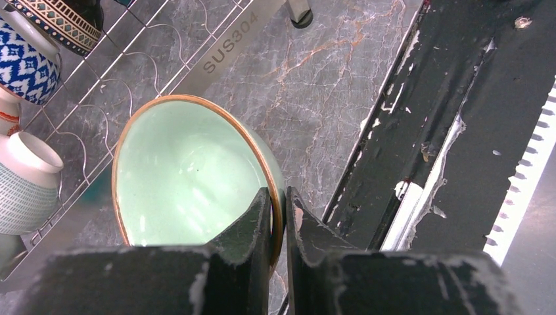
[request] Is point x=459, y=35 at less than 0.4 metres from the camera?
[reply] Yep
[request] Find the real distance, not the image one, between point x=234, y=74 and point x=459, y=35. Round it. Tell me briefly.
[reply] Between point x=234, y=74 and point x=459, y=35, the distance is 0.22 metres.
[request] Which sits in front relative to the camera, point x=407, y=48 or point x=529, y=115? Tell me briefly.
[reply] Looking at point x=407, y=48 and point x=529, y=115, what sits nearer the lens is point x=529, y=115.
